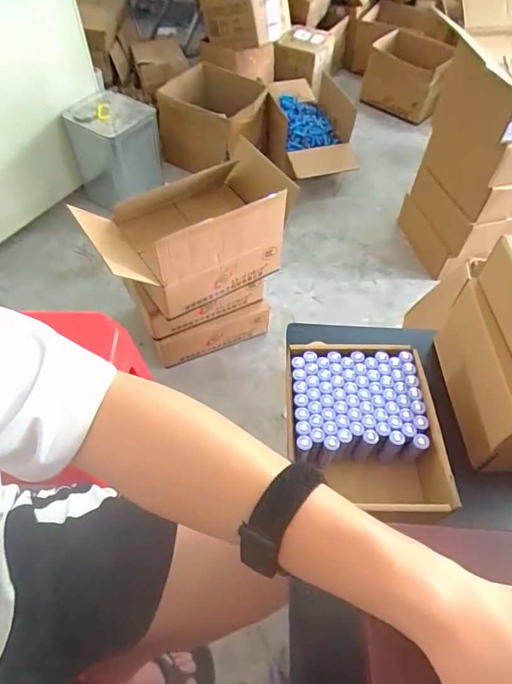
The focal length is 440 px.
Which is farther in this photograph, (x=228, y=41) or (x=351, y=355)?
(x=228, y=41)

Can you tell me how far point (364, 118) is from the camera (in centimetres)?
189.0

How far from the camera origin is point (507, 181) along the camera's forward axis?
1.239m

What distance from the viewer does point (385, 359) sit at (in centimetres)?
45.6

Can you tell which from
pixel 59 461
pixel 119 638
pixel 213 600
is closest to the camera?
pixel 59 461

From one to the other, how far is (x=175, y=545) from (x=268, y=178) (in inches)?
35.86

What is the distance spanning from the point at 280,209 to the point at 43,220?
0.941m

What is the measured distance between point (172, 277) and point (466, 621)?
850 millimetres

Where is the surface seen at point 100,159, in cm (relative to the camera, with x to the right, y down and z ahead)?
(-51.6, -60.4, 146.7)

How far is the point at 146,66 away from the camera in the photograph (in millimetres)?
1730

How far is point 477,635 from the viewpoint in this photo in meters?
0.208

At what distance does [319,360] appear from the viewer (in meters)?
0.450

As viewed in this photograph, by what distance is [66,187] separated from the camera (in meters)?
1.546

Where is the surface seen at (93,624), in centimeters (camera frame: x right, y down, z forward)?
(-16.2, 28.1, 44.0)

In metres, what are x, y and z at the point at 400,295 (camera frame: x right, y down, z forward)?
(0.485, -0.155, 1.487)

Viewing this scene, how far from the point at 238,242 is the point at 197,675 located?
85.3cm

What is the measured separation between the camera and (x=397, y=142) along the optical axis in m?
1.981

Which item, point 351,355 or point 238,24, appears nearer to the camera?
point 351,355

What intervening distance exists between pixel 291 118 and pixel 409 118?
0.705 meters

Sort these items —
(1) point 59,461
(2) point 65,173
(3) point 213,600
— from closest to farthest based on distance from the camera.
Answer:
(1) point 59,461
(3) point 213,600
(2) point 65,173

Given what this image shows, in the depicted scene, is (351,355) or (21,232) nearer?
(351,355)

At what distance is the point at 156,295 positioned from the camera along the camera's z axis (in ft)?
3.412

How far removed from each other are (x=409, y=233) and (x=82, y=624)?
153.5cm
